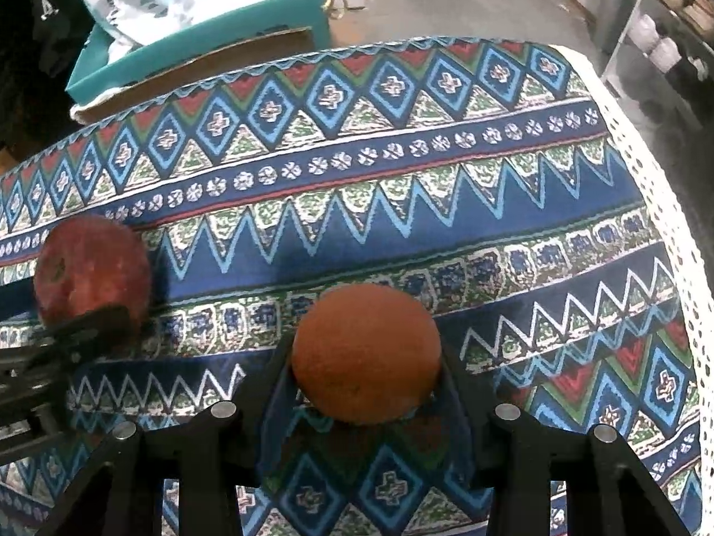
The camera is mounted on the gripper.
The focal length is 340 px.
- Setting something down next to the small orange seen at <367, 346> but not between the small orange seen at <367, 346> and the red apple seen at <93, 260>, which side of the small orange seen at <367, 346> should it go, left or right?
- Right.
- If I'm facing the camera, should I look to my right or left of the small orange seen at <367, 346> to find the red apple seen at <93, 260>?
- Right.
